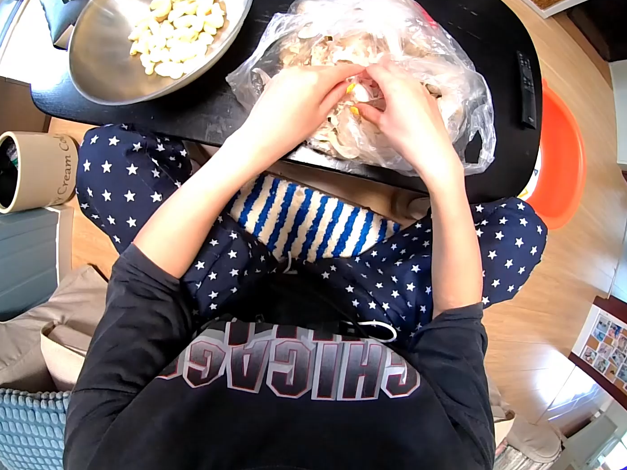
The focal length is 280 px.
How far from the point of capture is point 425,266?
1.222ft

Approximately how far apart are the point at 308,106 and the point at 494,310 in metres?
1.055

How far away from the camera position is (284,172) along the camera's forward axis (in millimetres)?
739

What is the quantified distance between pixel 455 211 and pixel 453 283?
0.295 ft

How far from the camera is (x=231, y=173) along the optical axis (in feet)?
0.767

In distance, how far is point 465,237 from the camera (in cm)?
24.8

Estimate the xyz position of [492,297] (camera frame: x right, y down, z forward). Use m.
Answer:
(0.263, 0.089, 0.333)

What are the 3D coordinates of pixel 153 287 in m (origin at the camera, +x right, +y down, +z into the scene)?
(-0.168, 0.056, 0.253)

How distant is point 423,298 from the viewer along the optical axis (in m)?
0.385

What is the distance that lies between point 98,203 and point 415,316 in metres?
0.458

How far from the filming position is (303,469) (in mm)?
145

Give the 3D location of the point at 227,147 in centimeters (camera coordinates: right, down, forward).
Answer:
(-8.0, -8.3, 24.1)

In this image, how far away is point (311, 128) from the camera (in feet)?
0.795

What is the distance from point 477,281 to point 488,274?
0.071 metres

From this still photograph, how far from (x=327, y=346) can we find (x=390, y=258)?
25.1 cm

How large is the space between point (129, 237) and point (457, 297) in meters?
0.400

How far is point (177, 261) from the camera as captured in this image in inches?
10.46

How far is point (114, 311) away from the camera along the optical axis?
21.2cm
